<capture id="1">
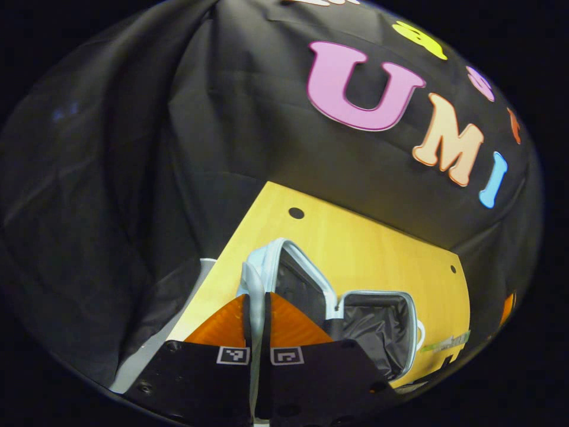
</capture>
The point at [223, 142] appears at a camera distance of 594 mm.
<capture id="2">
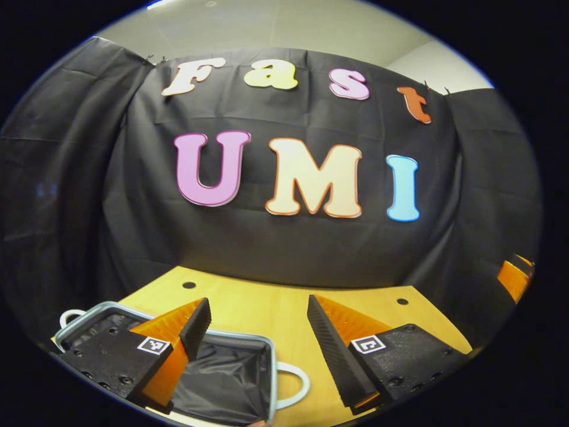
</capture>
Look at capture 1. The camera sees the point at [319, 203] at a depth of 689 mm.
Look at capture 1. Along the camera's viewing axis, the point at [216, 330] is 82 mm out.
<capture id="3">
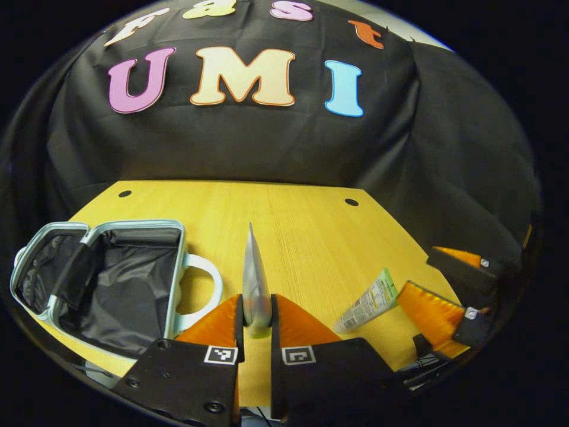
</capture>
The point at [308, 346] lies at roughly 65 mm from the camera.
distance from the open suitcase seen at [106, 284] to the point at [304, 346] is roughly 367 mm
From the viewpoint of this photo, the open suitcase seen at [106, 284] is 206 mm away.
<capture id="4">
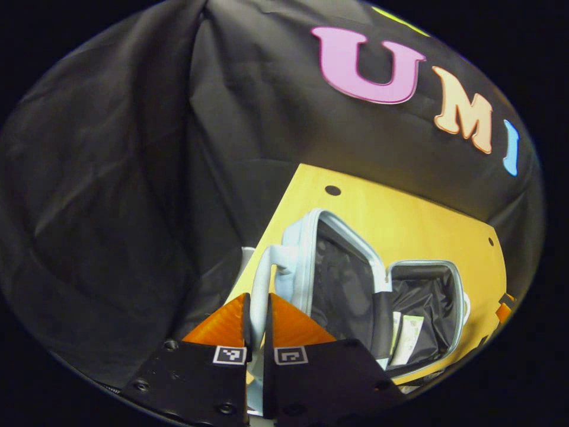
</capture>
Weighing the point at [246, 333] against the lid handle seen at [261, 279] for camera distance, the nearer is the point at [246, 333].
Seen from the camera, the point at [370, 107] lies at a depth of 438 mm.
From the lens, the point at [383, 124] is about 469 mm away.
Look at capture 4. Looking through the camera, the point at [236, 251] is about 1039 mm away.
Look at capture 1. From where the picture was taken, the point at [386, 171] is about 552 mm away.
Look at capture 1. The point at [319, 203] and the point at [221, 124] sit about 469 mm from each other.
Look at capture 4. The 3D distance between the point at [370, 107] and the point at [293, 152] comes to 328 mm.
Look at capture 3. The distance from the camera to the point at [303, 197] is 643 mm.
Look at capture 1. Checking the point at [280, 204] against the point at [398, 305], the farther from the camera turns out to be the point at [280, 204].
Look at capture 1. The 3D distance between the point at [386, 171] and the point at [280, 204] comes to 383 mm.
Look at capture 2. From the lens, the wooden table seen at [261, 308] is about 525 mm away.
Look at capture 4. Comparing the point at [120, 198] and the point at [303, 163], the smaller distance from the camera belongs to the point at [120, 198].
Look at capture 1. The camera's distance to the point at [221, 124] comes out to 545 mm.
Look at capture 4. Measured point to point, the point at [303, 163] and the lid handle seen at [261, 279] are 619 mm apart.
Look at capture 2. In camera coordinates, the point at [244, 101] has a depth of 593 mm.
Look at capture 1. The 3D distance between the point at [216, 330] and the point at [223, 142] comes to 648 mm.
